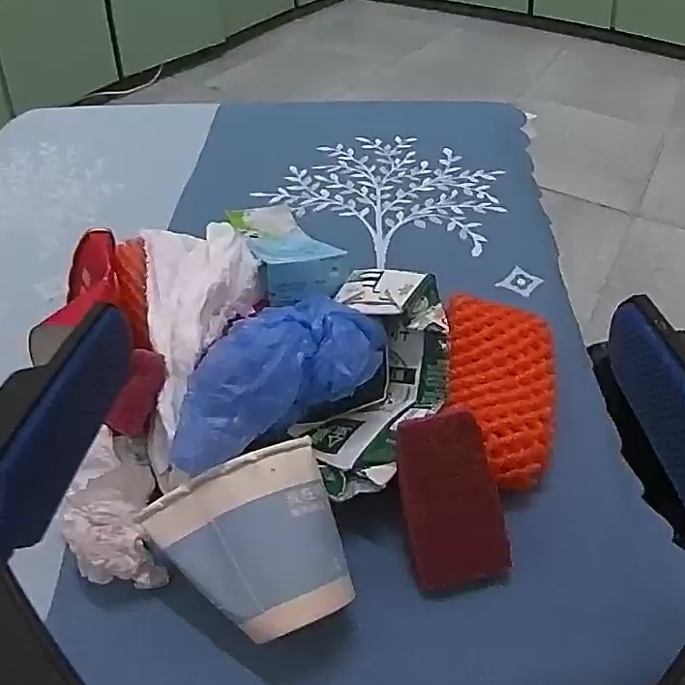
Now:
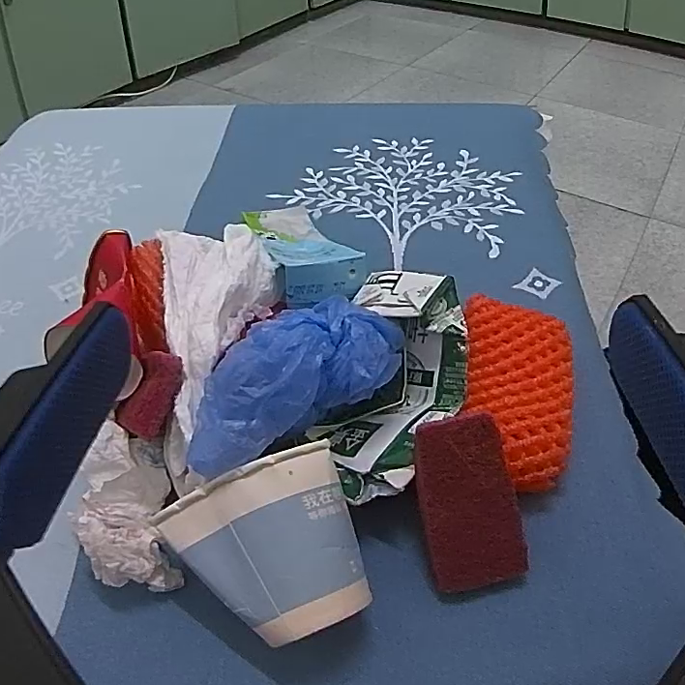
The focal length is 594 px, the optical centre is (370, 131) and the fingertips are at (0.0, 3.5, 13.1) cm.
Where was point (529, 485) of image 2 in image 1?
[511, 482]
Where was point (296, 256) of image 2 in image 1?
[278, 255]
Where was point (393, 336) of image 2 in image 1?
[374, 334]
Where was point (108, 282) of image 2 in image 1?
[92, 281]
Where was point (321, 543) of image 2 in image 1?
[304, 540]
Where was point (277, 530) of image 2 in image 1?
[259, 527]
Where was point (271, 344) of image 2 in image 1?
[252, 342]
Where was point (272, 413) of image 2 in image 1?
[254, 411]
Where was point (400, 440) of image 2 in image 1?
[381, 437]
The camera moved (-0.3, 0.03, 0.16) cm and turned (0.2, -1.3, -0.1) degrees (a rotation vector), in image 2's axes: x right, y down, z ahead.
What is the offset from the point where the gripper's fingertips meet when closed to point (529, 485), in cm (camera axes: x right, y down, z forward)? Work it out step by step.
Same point in image 1: (511, 482)
Lens distortion: too large to triangulate
Depth by eye ≈ 23.6 cm
Right of the camera ≈ 7.5 cm
Down from the camera ≈ 16.7 cm
Offset = (right, down, depth) − fingertips = (7.5, 16.7, 23.6) − (0.0, 3.5, 13.1) = (7.5, 13.2, 10.5) cm
Between the fingers? no
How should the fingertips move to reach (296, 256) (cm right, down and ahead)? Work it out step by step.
Same point in image 1: (278, 255)
Lens distortion: small
With the camera's turn undone = (278, 255) rotated by (-0.2, 1.3, 0.1) degrees = (291, 257)
Shift in x = 291 − 296 = -5 px, too small to triangulate
Depth by eye ≈ 33.2 cm
Right of the camera ≈ -4.2 cm
Down from the camera ≈ 7.2 cm
Offset = (right, down, depth) − fingertips = (-4.2, 7.2, 33.2) − (0.0, 3.5, 13.1) = (-4.2, 3.7, 20.1) cm
Between the fingers? no
